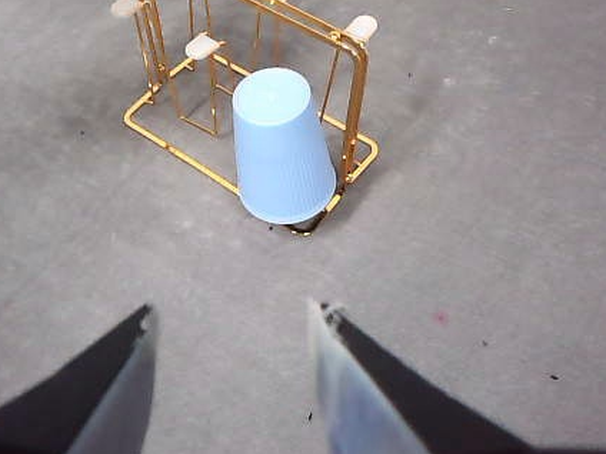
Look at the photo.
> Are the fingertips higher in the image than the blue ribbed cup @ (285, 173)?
No.
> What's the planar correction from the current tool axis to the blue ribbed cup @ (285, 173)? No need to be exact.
Shift 3 centimeters to the right and 8 centimeters down.
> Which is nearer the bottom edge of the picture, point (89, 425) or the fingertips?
Point (89, 425) is nearer the bottom of the picture than the fingertips.
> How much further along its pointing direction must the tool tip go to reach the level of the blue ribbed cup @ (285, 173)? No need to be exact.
32 centimeters from the fingertips.
